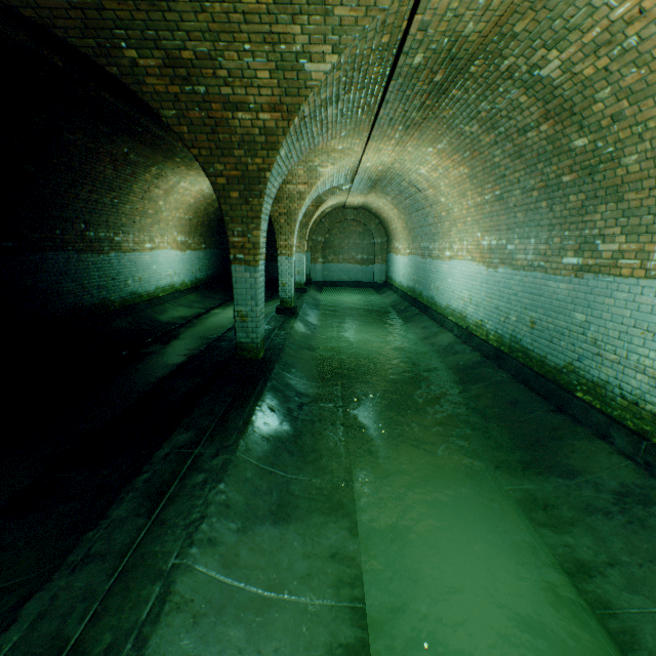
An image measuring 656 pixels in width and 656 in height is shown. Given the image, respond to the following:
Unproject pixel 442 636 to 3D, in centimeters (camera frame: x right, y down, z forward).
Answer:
(80, 215, 229)

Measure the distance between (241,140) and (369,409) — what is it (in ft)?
14.5

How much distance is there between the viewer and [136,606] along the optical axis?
1.98 m

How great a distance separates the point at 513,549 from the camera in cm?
296

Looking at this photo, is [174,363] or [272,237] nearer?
[174,363]

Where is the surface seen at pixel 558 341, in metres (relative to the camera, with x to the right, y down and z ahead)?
(3.43, 0.21, 4.89)

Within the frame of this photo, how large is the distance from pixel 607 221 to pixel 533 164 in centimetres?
152

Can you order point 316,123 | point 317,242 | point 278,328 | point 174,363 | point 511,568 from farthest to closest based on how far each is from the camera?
point 317,242
point 278,328
point 174,363
point 316,123
point 511,568

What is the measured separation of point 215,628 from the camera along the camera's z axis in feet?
6.65

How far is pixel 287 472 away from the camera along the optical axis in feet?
11.8

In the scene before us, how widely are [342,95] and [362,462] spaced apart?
493cm

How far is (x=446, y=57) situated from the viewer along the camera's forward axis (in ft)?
12.3

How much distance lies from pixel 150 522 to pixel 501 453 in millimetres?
3917

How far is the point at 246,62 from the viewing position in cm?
362

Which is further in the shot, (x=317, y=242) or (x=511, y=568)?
(x=317, y=242)

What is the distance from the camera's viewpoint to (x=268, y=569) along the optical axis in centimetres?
251

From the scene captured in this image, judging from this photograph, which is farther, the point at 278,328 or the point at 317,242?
the point at 317,242

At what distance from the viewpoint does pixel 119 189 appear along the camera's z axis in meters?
8.77

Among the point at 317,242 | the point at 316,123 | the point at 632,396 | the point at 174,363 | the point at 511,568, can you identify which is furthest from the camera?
the point at 317,242

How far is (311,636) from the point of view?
2.14m

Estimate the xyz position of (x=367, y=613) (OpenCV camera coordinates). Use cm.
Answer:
(29, 211, 242)

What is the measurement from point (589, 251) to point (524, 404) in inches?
91.4

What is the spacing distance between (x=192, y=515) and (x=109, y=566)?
23.2 inches
